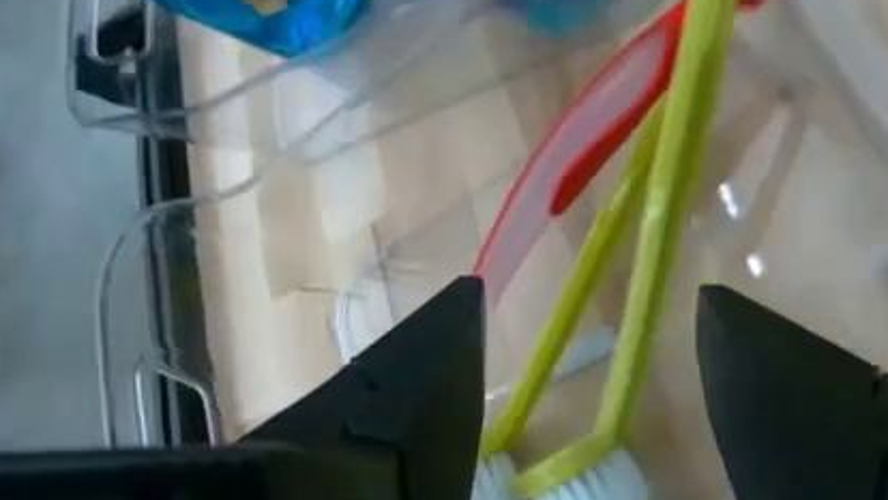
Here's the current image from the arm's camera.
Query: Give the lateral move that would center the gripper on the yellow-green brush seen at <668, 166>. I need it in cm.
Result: My estimate is 2.9 centimetres right.
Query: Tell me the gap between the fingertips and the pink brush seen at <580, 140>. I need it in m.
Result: That's about 0.117 metres.
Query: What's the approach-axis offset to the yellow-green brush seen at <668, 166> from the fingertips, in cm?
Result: Still 9.6 centimetres.
